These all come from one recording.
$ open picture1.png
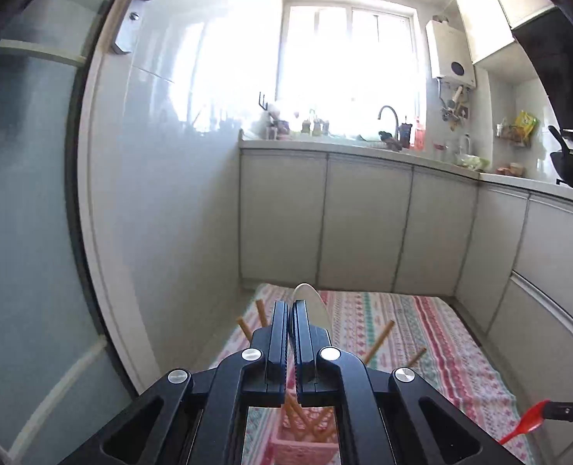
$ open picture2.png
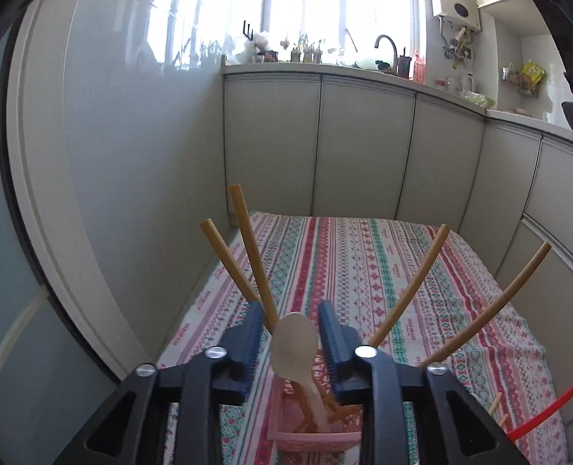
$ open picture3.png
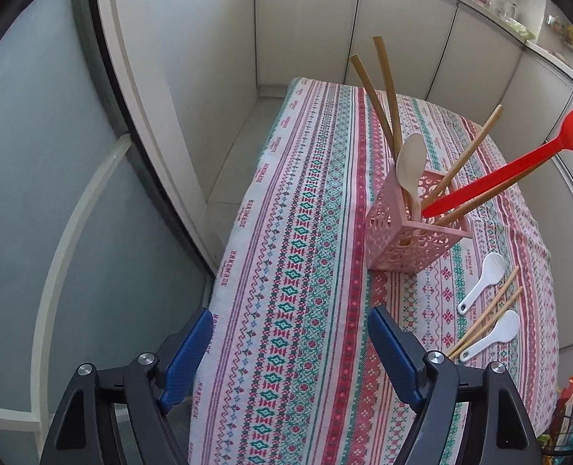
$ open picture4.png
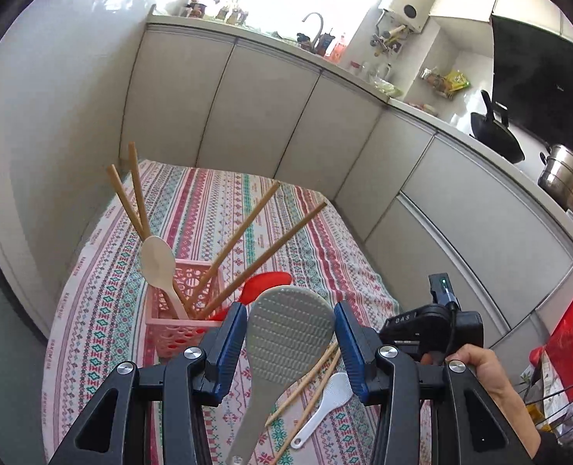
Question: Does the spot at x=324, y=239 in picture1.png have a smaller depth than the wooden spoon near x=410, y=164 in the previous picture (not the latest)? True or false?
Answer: false

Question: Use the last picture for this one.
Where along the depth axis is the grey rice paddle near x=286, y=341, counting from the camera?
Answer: about 109 millimeters

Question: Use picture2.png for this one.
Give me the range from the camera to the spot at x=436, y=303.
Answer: about 339 millimeters

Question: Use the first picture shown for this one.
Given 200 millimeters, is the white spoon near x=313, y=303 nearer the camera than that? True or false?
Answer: true

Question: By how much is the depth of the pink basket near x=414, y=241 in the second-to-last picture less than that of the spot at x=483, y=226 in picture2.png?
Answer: 645 millimeters

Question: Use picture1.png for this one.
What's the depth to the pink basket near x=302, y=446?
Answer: about 166 millimeters

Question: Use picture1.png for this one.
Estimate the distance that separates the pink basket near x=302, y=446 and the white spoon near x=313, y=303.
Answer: about 174 millimeters

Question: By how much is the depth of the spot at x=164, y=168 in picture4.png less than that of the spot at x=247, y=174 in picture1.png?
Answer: 554 millimeters

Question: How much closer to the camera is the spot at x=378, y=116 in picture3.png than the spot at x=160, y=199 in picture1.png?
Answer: 373 millimeters

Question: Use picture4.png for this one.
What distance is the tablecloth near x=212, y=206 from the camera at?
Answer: about 507 millimeters

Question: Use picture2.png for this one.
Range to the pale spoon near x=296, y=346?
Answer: about 120 millimeters

